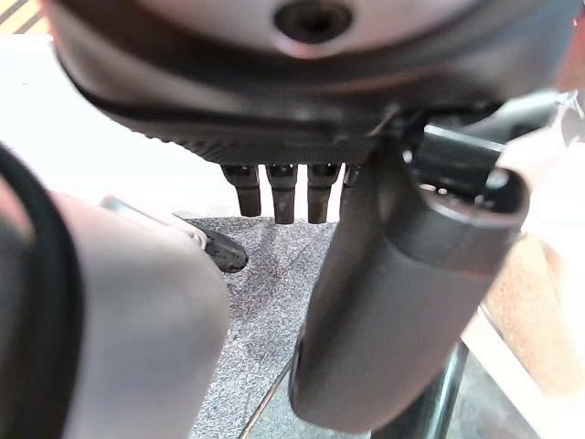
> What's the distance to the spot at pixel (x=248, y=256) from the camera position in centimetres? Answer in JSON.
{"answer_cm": 62.6}
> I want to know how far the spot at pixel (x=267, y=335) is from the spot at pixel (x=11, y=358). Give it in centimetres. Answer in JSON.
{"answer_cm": 59.1}
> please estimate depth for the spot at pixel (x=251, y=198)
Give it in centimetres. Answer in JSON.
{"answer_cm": 15.6}
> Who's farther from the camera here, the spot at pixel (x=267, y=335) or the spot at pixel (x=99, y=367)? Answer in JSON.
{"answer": "spot at pixel (x=267, y=335)"}
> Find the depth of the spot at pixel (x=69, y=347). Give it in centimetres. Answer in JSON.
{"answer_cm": 8.8}
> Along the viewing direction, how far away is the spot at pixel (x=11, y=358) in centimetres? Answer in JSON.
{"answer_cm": 7.4}
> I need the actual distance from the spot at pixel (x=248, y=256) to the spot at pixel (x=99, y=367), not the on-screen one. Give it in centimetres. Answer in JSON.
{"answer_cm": 53.7}
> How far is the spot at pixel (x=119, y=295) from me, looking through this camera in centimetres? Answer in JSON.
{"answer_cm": 10.6}
